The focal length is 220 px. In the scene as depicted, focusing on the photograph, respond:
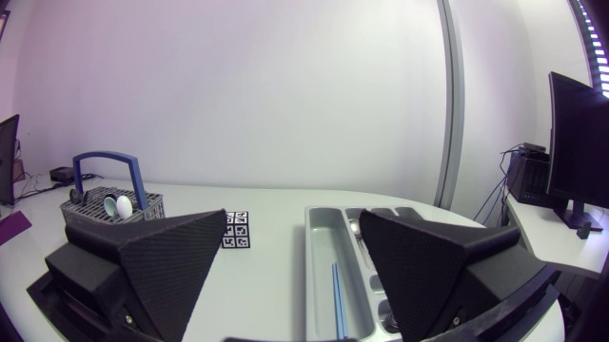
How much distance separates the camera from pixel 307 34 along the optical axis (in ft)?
2.32

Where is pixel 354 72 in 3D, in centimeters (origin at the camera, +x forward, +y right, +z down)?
(74.9, 22.1, -33.1)

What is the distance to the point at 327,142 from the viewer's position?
800mm

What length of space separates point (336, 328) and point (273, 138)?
656 mm

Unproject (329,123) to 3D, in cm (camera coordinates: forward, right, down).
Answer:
(78.5, 12.5, -13.4)

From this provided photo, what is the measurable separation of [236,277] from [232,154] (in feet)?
1.75

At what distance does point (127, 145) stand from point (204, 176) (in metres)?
0.42

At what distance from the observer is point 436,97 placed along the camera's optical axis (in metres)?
0.78

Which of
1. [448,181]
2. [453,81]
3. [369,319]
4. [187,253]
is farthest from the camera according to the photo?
[448,181]

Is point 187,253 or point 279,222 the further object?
point 279,222

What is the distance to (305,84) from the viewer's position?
75.0 cm

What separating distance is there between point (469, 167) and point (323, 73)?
2.838ft

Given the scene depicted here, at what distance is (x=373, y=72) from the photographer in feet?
2.47

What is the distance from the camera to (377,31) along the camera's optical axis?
714 millimetres

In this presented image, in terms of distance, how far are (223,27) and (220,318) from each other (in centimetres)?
87.9

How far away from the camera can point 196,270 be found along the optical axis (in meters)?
0.07

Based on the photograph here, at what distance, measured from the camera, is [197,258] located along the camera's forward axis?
0.229 ft

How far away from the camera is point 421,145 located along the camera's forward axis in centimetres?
81.9

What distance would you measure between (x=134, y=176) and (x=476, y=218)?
133.1cm

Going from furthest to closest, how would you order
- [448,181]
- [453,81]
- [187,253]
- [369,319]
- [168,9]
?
[168,9] > [448,181] > [453,81] > [369,319] > [187,253]

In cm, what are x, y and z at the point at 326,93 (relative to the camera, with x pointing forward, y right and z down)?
(76.1, 11.4, -24.4)

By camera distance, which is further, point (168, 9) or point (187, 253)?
point (168, 9)
